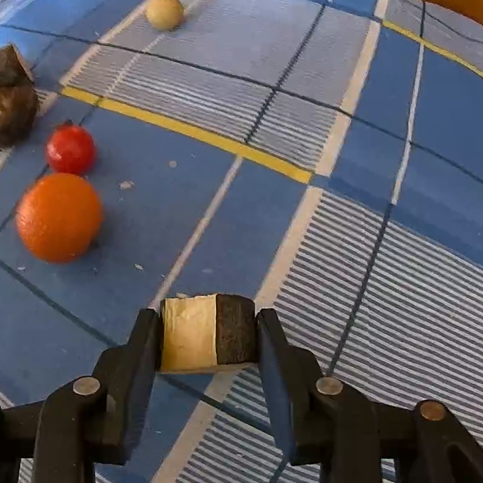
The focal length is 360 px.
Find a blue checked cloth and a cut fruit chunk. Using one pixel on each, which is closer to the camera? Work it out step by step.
Blue checked cloth: pixel (416, 225), depth ~ 14.8 cm
Cut fruit chunk: pixel (207, 330), depth ~ 10.6 cm
Compare the depths: 10.6 < 14.8
Answer: cut fruit chunk
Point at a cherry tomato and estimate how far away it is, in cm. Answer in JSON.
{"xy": [70, 148], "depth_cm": 16.3}
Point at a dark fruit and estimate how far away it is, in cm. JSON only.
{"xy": [6, 112], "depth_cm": 17.5}
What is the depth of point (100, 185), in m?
0.173
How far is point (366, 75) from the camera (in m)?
0.188
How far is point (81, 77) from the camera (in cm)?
21.0
